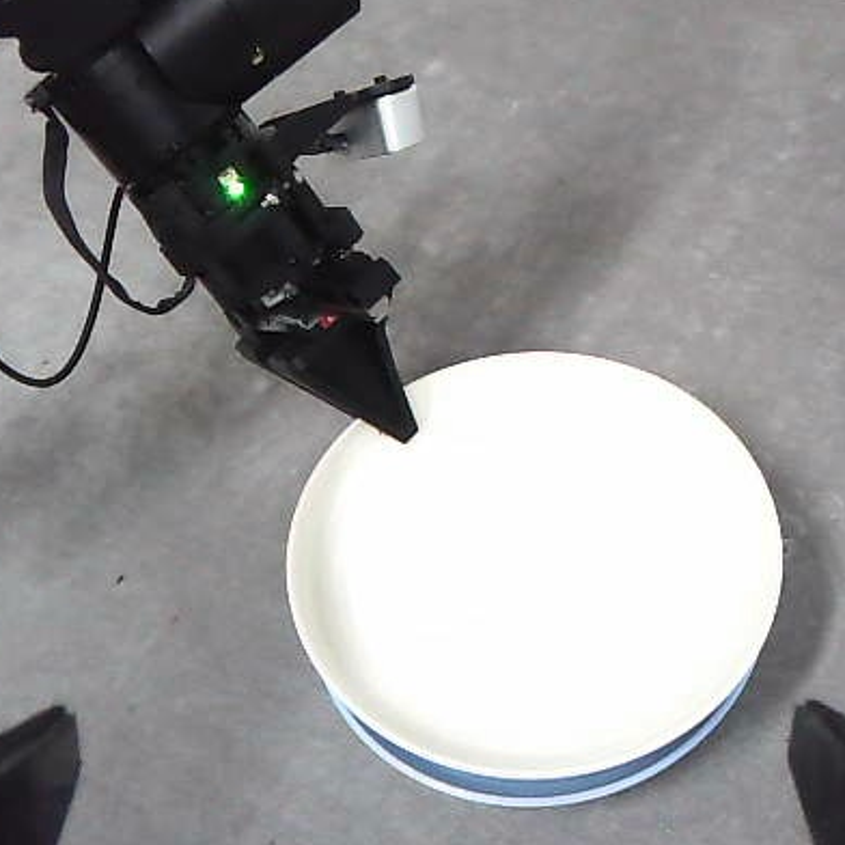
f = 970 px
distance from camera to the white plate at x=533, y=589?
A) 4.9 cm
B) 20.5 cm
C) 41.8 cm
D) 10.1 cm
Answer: C
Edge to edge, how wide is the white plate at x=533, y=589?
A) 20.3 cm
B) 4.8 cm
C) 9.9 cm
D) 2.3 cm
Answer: A
